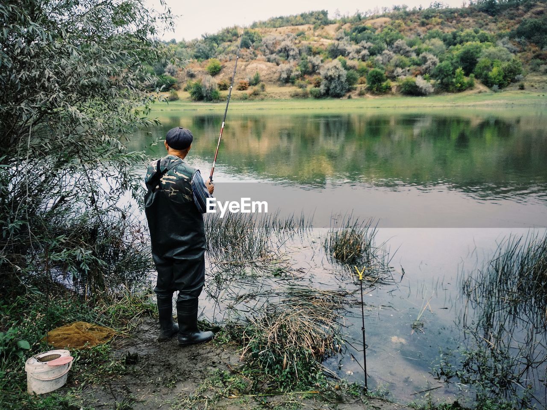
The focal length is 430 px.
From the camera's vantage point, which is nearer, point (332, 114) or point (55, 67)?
point (55, 67)

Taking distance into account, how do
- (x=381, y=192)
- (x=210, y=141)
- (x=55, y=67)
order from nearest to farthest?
(x=55, y=67)
(x=381, y=192)
(x=210, y=141)

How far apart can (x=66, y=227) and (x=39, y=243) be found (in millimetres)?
1142

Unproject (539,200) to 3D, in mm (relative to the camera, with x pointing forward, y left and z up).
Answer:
(12766, -7985, 135)

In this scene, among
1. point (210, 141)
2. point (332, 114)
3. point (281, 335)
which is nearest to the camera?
point (281, 335)

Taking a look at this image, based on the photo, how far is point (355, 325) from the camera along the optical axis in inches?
183

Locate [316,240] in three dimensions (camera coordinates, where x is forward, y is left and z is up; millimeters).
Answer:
(7914, -807, -664)

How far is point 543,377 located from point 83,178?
5403 mm

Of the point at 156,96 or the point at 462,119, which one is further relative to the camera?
the point at 462,119

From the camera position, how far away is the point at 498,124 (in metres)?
34.8

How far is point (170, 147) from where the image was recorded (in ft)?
11.9

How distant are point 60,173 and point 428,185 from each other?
1359 centimetres

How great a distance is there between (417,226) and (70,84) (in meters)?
7.87

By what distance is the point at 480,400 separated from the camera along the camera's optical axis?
345 cm

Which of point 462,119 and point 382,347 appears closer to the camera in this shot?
point 382,347

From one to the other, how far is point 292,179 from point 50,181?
41.2 ft

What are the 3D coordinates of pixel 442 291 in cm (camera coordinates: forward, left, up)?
(576, -229, -117)

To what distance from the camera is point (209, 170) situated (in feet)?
56.9

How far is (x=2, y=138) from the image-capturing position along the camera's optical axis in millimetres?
4746

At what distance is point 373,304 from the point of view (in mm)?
5254

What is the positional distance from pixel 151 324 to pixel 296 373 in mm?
1628

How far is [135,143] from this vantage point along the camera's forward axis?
25.9m

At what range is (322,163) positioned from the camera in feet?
67.3
